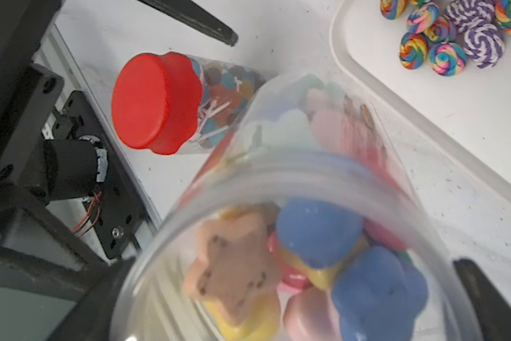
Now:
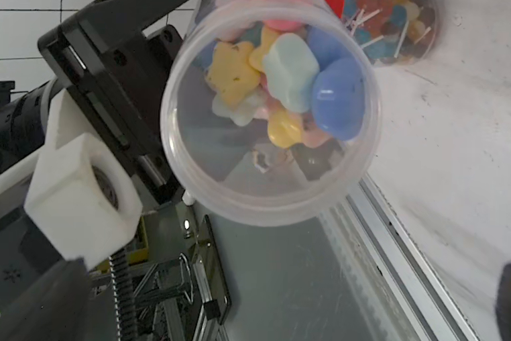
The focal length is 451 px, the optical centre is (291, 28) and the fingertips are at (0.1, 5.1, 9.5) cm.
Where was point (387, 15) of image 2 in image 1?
[235, 107]
